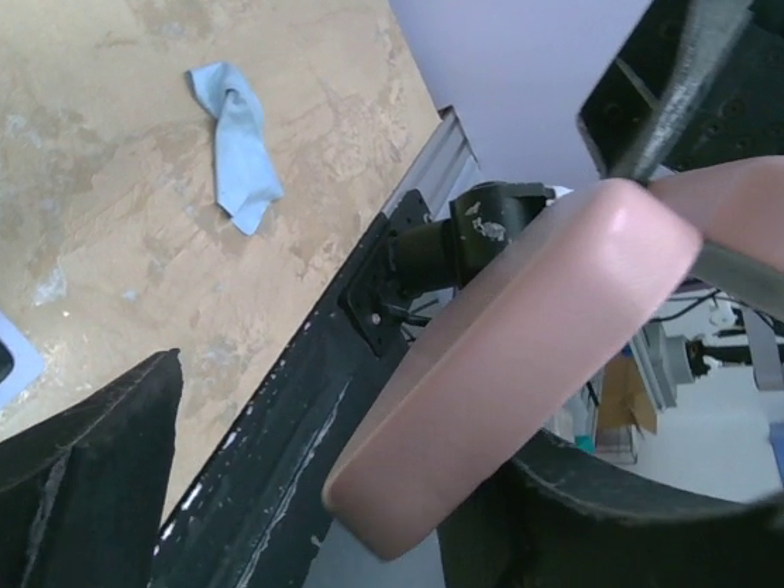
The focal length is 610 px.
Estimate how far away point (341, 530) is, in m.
0.442
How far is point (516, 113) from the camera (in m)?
0.760
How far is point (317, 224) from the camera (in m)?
0.510
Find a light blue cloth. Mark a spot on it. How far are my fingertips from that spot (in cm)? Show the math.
Where the fingertips would meet: pixel (296, 361), depth ~ 14.8 cm
Light blue cloth: pixel (247, 179), depth ~ 44.0 cm
Forward = object depth - fingertip depth = 44.0 - 14.8 = 29.2 cm
Right of the fingertips ~ -5.2 cm
Down from the fingertips ~ -8.4 cm
Total distance = sqrt(forward**2 + right**2 + down**2) = sqrt(29.2**2 + (-5.2)**2 + (-8.4)**2) = 30.8 cm
